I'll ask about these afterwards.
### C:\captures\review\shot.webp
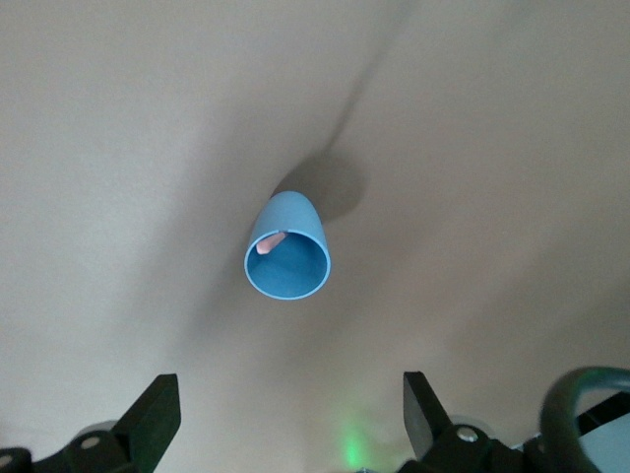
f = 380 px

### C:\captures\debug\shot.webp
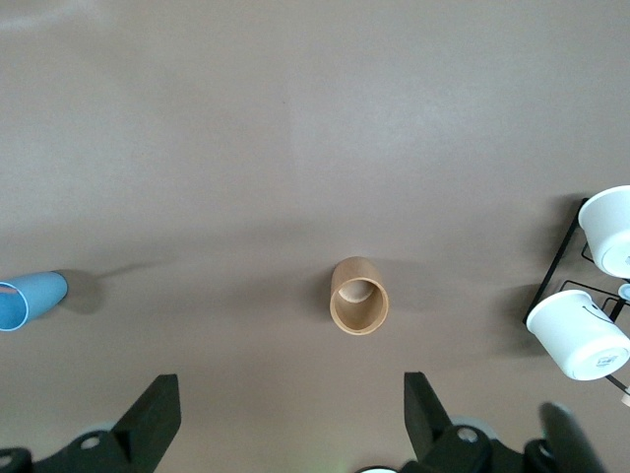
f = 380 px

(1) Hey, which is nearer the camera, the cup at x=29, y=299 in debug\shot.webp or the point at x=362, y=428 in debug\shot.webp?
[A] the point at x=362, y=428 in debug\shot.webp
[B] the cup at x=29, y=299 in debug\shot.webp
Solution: B
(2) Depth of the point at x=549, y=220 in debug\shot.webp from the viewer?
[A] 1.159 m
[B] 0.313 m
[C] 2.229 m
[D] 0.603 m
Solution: D
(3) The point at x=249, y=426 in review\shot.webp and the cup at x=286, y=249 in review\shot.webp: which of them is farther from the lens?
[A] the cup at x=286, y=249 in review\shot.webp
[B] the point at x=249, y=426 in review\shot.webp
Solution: B
